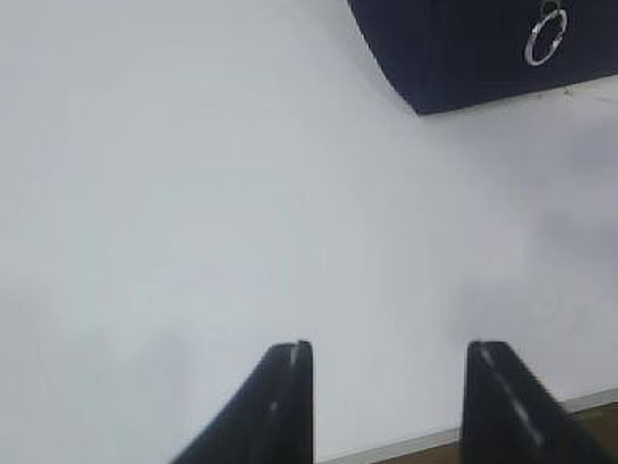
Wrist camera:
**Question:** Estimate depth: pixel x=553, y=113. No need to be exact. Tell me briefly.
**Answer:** Pixel x=553, y=113 sits 43 cm from the camera.

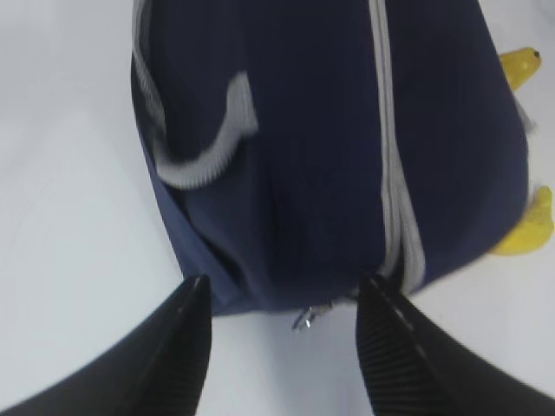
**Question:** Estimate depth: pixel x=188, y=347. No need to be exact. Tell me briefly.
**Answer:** Pixel x=188, y=347 sits 9 cm from the camera.

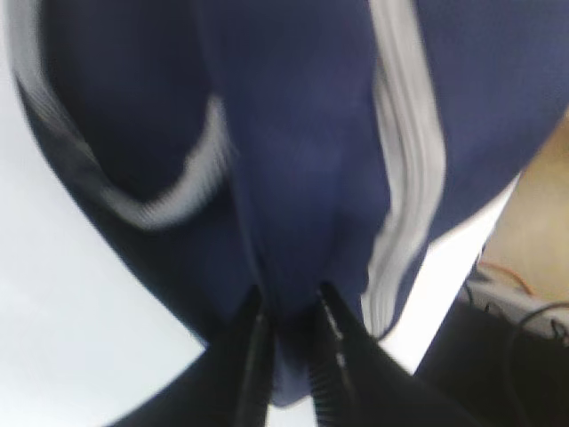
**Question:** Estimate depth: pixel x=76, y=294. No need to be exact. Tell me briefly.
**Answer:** Pixel x=76, y=294 sits 30 cm from the camera.

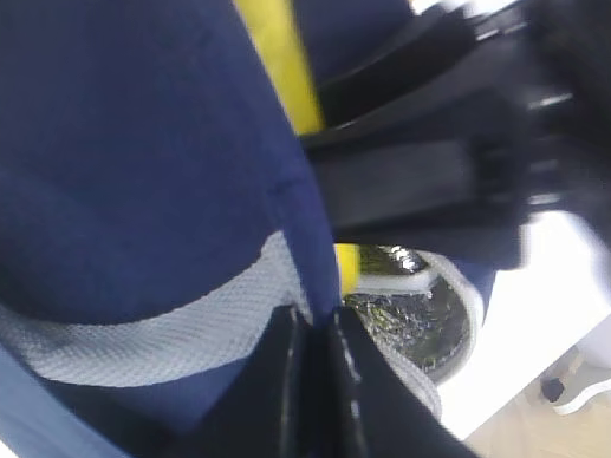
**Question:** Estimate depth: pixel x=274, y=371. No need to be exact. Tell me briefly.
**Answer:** Pixel x=274, y=371 sits 9 cm from the camera.

